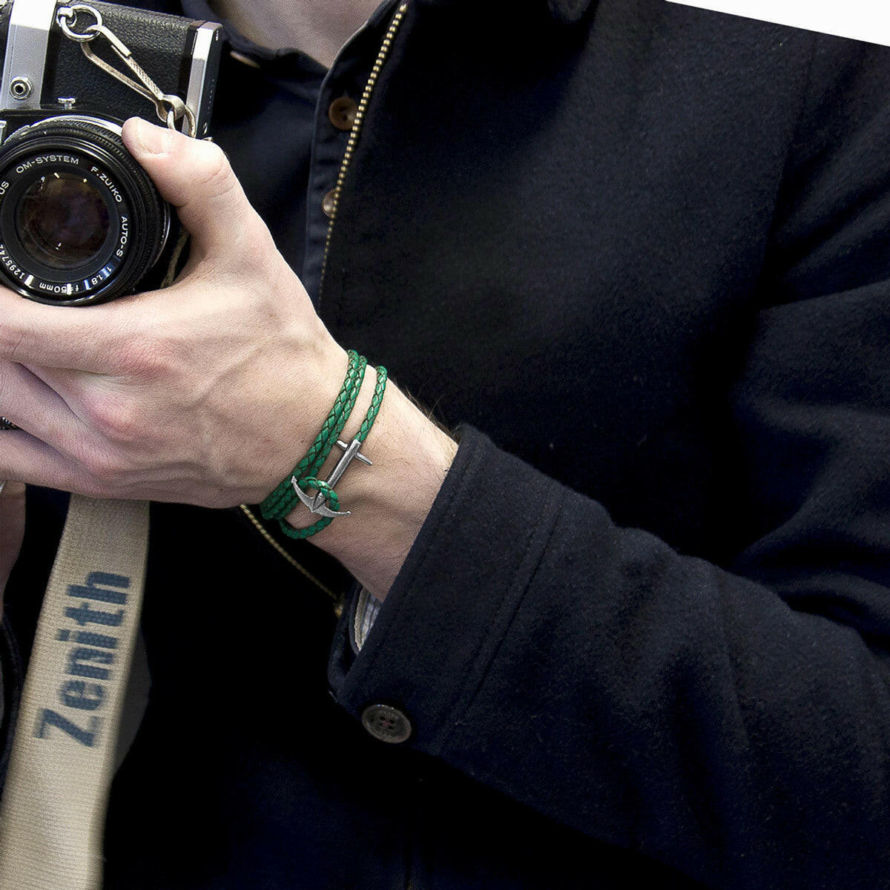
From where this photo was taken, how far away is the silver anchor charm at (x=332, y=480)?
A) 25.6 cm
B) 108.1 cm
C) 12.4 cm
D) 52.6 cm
D
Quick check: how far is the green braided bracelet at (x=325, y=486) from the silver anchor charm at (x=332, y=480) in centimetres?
0.4 cm
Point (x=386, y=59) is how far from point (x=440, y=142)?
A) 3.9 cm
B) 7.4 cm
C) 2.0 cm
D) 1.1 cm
A
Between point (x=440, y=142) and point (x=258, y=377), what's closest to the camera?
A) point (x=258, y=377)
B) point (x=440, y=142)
A
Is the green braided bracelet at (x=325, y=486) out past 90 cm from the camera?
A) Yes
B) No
B
